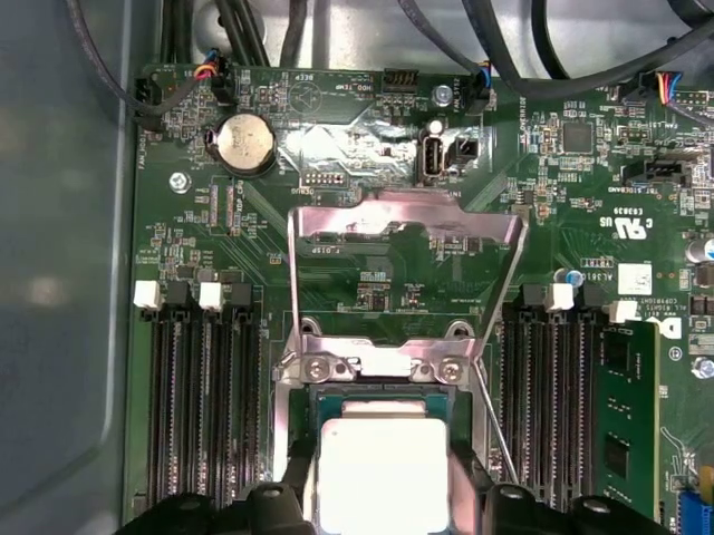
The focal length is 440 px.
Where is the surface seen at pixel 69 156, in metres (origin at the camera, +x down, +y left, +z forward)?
(-0.033, 0.081, 0.125)

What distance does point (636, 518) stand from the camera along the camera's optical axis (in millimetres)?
96

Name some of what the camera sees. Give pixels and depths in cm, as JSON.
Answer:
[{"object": "dark square socket", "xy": [374, 391], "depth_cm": 15.3}, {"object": "cpu", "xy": [382, 474], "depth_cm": 14.4}]

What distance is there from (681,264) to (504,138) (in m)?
0.082

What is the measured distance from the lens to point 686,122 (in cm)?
16.7

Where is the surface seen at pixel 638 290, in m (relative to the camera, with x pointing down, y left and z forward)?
(0.007, -0.106, 0.164)

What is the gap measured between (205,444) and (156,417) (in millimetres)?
19

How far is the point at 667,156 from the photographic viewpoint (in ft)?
0.538

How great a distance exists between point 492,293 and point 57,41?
0.507 ft

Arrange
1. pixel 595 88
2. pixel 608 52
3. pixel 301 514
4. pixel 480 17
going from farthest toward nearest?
pixel 608 52 > pixel 595 88 > pixel 480 17 > pixel 301 514

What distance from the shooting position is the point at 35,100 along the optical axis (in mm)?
110

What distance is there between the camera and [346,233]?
0.522 feet

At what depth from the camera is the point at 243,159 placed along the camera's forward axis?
15.4cm

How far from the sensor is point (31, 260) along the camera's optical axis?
0.363ft

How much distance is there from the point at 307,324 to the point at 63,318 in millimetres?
74

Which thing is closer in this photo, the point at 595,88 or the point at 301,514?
the point at 301,514

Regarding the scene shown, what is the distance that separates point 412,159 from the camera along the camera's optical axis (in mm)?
162

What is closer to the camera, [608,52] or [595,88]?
[595,88]
